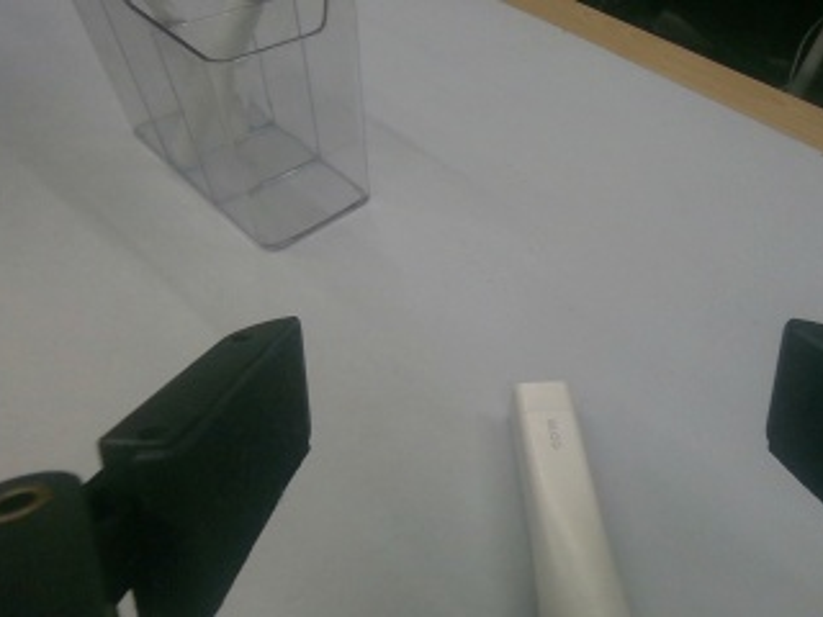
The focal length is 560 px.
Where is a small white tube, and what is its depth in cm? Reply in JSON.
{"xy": [579, 590], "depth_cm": 14.6}
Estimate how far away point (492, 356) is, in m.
0.220
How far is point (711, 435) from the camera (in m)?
0.206
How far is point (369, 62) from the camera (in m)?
0.359
